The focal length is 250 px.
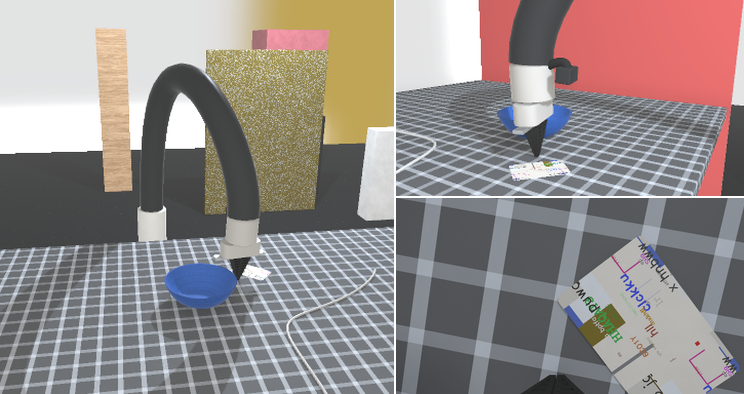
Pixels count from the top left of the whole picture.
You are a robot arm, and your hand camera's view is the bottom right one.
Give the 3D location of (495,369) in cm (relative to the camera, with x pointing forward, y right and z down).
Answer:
(13.6, -4.0, 3.9)

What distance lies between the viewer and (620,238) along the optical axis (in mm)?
127

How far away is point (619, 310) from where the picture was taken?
12.9cm

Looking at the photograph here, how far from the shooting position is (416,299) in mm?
135

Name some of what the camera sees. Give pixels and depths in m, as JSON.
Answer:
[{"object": "card", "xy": [647, 326], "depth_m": 0.129}]

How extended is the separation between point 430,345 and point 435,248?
52mm

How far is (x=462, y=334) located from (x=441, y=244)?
0.048m

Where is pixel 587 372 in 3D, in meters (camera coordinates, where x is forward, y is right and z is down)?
(0.134, 0.009, 0.040)

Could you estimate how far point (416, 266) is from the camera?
133 millimetres

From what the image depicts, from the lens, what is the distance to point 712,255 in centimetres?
12.5

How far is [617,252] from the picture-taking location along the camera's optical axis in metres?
0.127

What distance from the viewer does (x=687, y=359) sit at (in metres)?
0.129

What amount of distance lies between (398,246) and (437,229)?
2.4 cm

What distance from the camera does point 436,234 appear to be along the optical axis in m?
0.131
